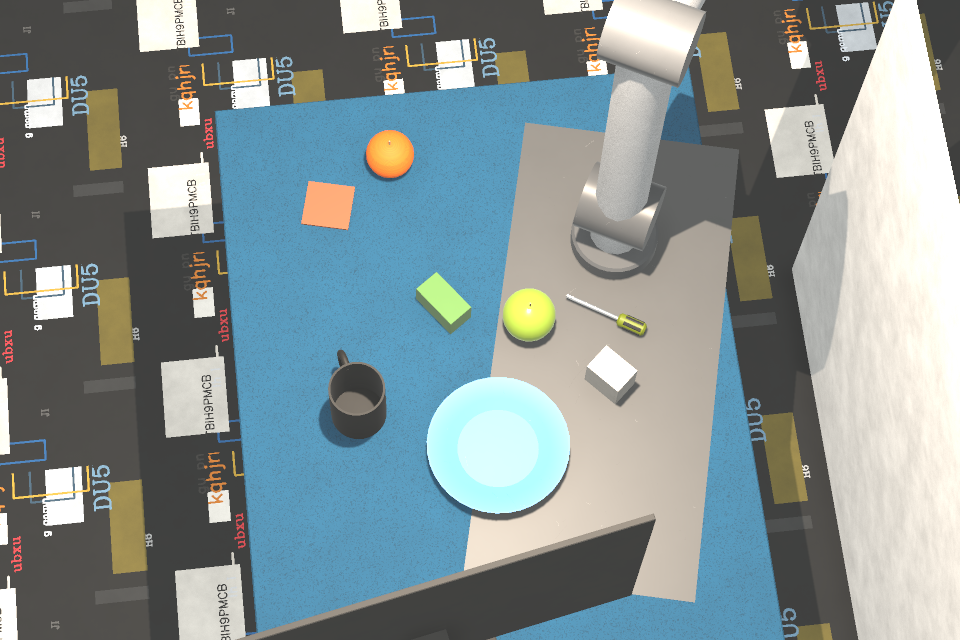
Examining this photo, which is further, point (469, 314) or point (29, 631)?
point (29, 631)

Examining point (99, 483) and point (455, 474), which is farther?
point (99, 483)

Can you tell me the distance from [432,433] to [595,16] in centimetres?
151.2

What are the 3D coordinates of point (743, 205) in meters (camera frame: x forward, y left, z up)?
(4.276, -0.501, 0.218)

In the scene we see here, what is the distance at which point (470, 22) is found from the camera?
440.9 centimetres

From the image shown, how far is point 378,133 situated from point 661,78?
0.698 meters

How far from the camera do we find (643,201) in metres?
3.089

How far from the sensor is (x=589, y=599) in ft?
9.441

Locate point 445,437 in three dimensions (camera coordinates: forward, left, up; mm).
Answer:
(3149, 48, -164)

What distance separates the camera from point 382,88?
4352 mm

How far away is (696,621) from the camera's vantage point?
3.071 meters

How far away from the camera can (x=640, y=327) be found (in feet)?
10.519

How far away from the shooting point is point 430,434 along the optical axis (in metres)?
3.140

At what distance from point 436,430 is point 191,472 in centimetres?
103.1

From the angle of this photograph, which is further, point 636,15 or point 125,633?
point 125,633

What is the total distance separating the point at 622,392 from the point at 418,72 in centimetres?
137.1

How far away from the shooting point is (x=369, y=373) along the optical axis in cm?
311.5

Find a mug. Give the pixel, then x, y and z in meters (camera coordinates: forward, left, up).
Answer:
(357, 398), at (3.176, 0.173, -0.111)

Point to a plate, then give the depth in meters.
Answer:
(498, 445), 3.154 meters
